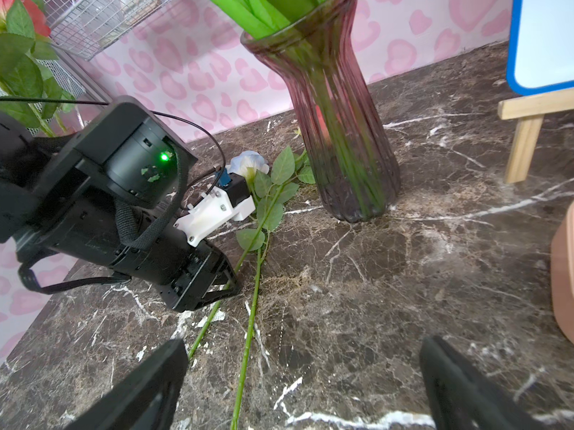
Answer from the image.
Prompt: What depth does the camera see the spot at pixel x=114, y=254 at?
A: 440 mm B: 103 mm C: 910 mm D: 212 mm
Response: D: 212 mm

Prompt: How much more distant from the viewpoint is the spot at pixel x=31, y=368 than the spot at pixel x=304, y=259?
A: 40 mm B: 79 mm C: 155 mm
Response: C: 155 mm

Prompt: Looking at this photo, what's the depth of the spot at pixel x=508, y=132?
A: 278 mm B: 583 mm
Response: A: 278 mm

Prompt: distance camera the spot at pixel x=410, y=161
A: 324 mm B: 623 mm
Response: A: 324 mm

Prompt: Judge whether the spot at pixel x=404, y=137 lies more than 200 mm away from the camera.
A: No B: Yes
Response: B: Yes

